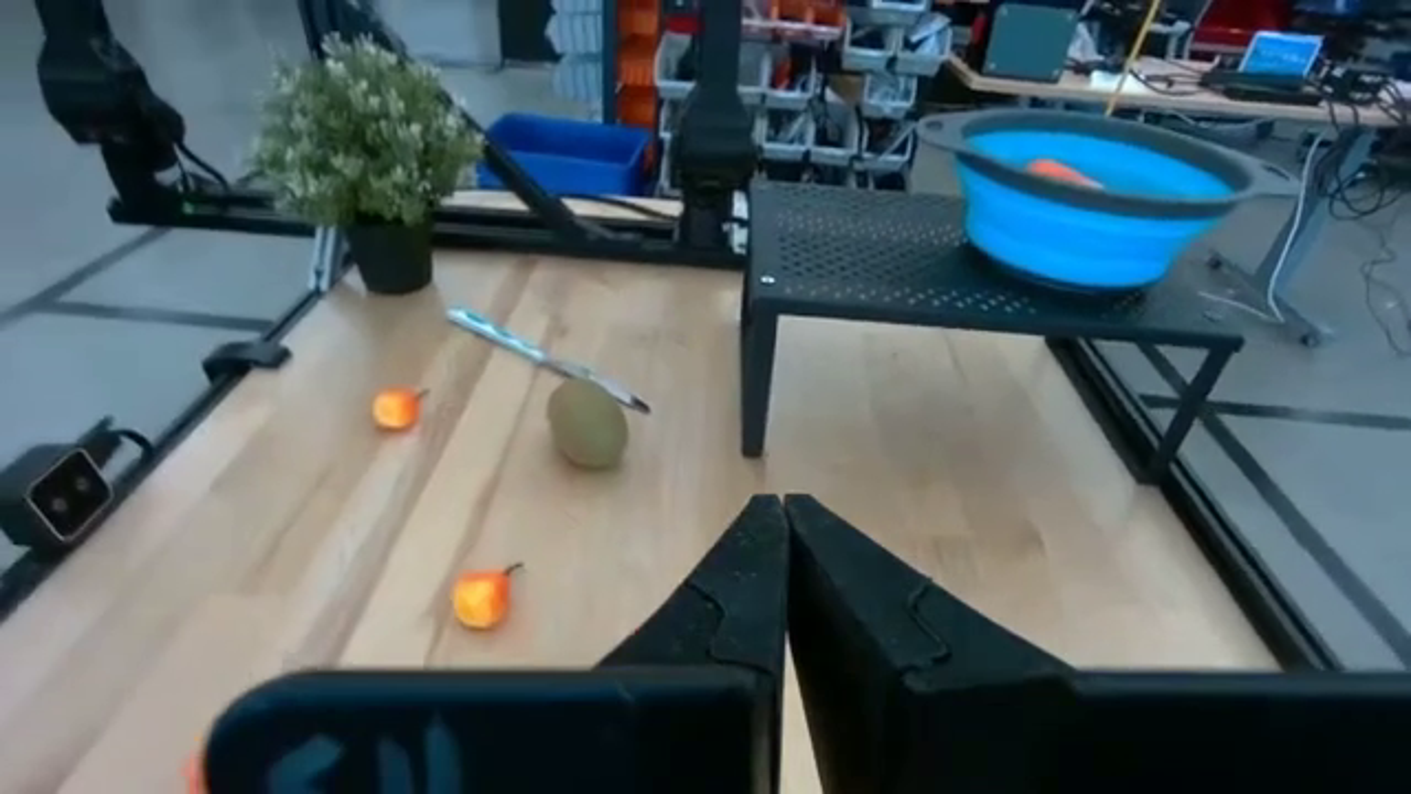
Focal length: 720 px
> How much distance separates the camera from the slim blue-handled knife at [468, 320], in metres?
0.643 metres.
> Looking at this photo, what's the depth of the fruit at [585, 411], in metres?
0.496 metres.
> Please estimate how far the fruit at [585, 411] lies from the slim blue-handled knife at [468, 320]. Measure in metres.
0.212 metres.
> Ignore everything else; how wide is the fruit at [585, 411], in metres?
0.054 metres.
